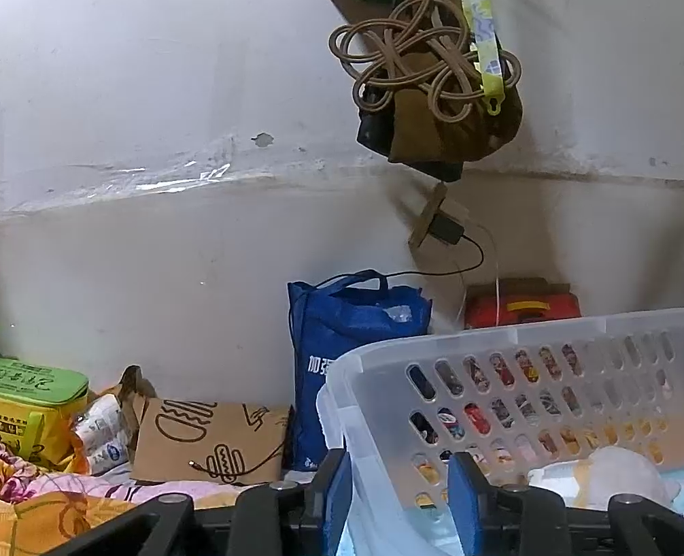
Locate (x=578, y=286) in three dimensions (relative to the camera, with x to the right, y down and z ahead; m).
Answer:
(0.553, 0.009, 1.103)

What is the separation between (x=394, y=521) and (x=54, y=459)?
959 mm

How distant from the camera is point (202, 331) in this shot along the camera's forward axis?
101.1cm

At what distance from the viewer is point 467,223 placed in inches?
40.64

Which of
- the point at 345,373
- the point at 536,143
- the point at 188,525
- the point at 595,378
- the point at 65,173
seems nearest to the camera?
the point at 188,525

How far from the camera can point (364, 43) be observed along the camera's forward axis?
817 mm

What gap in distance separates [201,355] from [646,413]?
88.4 centimetres

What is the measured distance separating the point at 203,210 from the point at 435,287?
502mm

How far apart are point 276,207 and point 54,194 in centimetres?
47.6

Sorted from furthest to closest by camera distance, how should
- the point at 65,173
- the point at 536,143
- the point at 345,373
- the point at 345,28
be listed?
the point at 536,143 → the point at 65,173 → the point at 345,28 → the point at 345,373

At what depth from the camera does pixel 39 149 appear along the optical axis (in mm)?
905

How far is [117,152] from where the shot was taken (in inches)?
36.74

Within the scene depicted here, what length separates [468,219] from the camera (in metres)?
1.028

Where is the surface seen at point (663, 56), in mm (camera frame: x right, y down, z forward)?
(787, -607, 1021)

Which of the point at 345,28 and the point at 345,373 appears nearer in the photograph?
the point at 345,373

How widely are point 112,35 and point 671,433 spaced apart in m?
1.113

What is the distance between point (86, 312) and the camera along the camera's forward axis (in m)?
0.971

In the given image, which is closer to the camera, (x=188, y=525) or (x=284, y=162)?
(x=188, y=525)

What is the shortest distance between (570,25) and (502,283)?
2.098 feet

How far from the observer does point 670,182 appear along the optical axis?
108.3 centimetres

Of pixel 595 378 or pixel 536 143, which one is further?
pixel 536 143

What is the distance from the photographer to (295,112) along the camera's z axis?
96.7 cm

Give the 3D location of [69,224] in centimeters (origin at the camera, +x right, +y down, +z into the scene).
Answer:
(-56.3, -12.7, 93.8)
